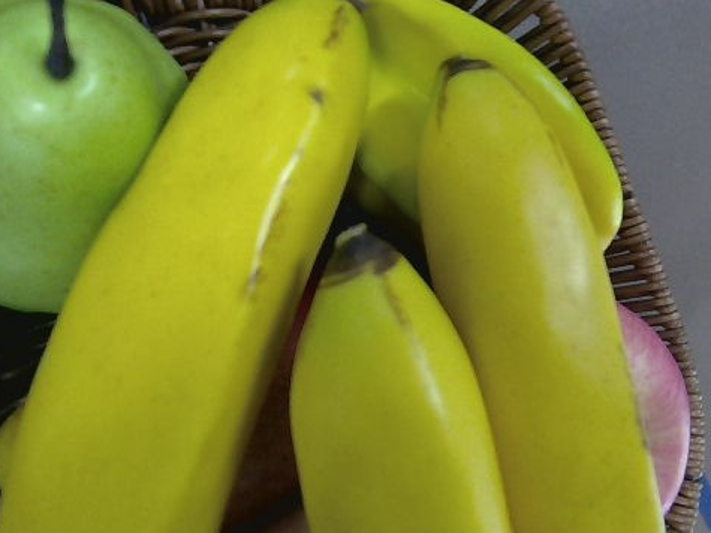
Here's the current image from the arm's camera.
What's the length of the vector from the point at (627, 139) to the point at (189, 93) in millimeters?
189 mm.
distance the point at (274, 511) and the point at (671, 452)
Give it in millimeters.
112 mm.
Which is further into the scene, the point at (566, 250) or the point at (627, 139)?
The point at (627, 139).
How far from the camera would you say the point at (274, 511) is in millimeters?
167 mm.
